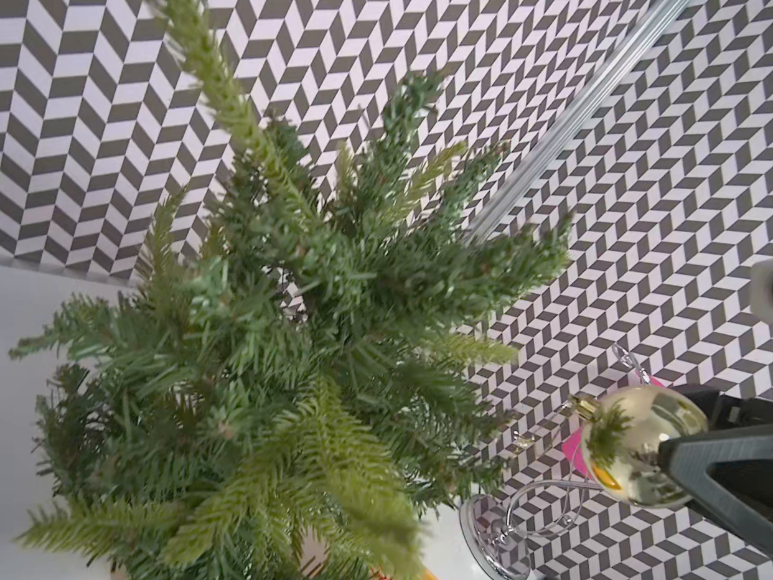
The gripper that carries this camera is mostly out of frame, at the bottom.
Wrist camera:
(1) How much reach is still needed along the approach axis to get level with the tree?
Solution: 8.2 centimeters
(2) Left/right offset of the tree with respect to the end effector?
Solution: 6.6 centimeters left
